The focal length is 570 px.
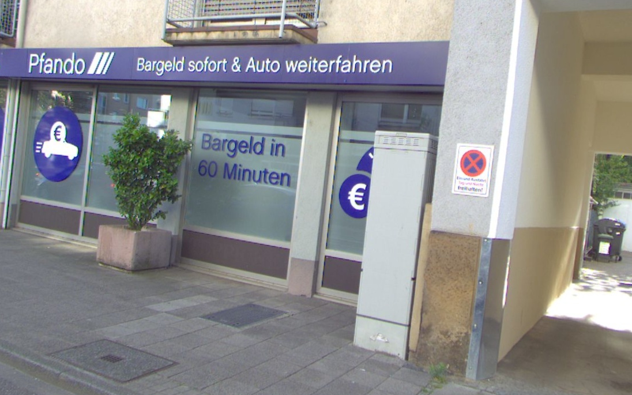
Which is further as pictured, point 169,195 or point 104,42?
point 104,42

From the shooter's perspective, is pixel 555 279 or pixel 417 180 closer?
pixel 417 180

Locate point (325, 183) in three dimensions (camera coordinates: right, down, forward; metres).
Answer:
(0.11, -0.16, 6.86)

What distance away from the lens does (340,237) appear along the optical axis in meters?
6.94

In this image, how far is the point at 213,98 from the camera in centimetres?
831

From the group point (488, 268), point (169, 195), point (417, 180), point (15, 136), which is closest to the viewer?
point (488, 268)

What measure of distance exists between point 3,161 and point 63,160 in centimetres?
128

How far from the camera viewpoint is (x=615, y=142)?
1325 centimetres

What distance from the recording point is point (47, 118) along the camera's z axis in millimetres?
9492

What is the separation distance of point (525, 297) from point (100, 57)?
6409 millimetres

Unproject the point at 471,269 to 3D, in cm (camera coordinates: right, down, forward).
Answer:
(125, 56, 454)

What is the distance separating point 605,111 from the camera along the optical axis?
1341 centimetres

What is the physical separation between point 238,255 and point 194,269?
2.33 feet

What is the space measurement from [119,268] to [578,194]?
864 centimetres

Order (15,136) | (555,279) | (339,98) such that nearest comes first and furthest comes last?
(339,98)
(555,279)
(15,136)

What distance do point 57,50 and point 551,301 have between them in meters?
8.27

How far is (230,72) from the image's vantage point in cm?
700

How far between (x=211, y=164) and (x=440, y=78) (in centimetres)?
348

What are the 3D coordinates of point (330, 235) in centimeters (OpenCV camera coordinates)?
(17, 45, 695)

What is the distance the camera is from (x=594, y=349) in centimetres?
625

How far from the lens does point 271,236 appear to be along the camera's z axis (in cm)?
731

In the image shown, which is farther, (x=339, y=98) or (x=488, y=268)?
(x=339, y=98)

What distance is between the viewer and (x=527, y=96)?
4669mm
